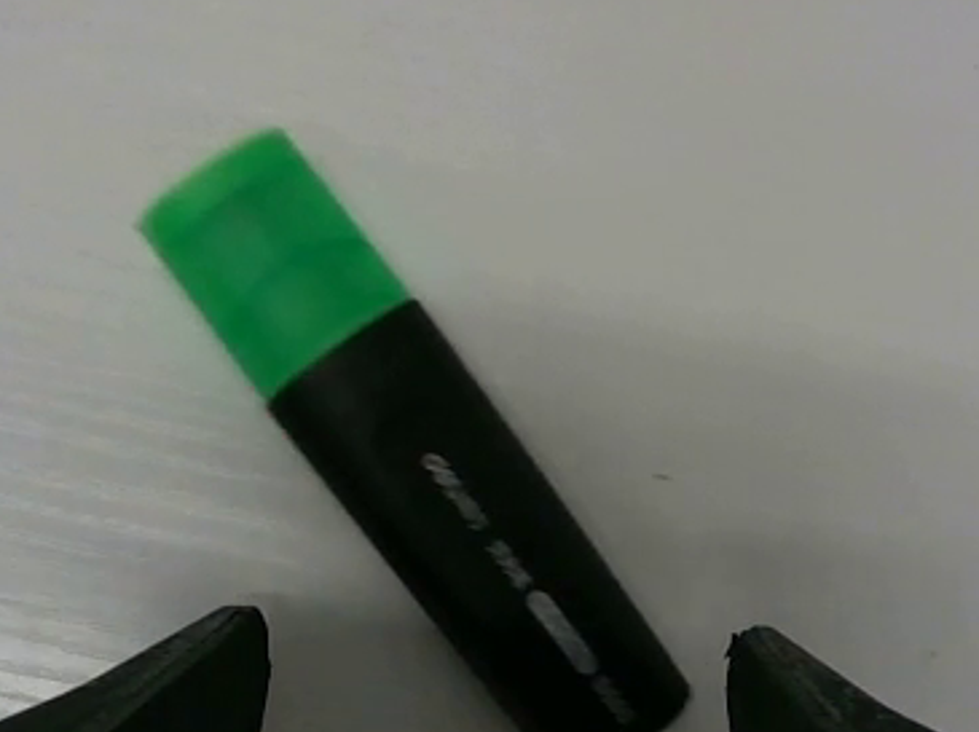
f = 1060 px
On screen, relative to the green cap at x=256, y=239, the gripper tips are lower.
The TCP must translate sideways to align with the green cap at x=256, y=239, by 3.4 centimetres left.
